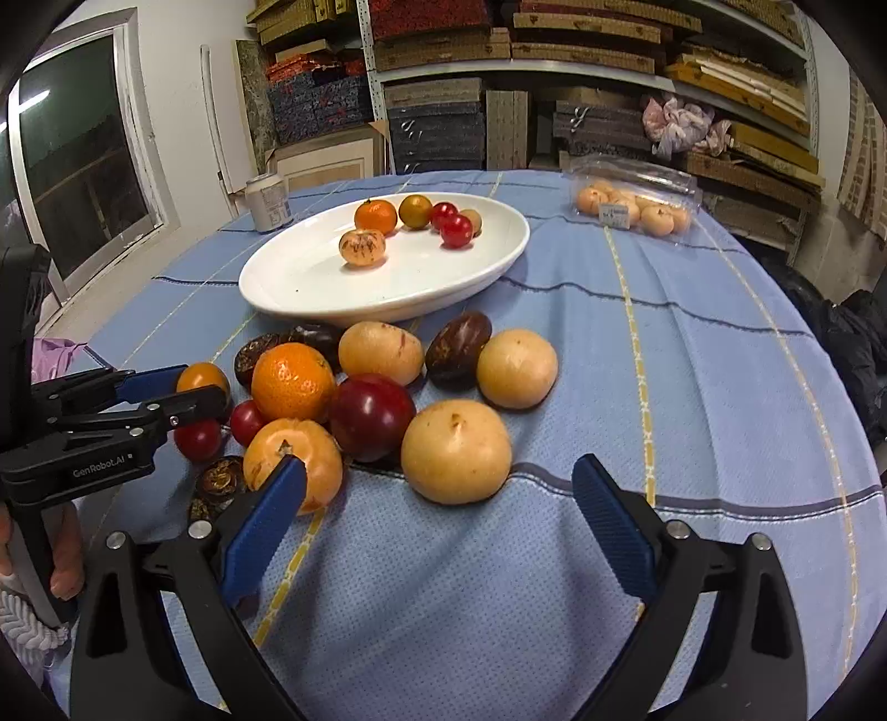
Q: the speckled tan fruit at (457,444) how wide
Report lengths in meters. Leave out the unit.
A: 0.044
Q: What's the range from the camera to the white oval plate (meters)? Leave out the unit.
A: 0.300
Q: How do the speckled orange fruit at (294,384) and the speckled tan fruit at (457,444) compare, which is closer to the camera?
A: speckled tan fruit
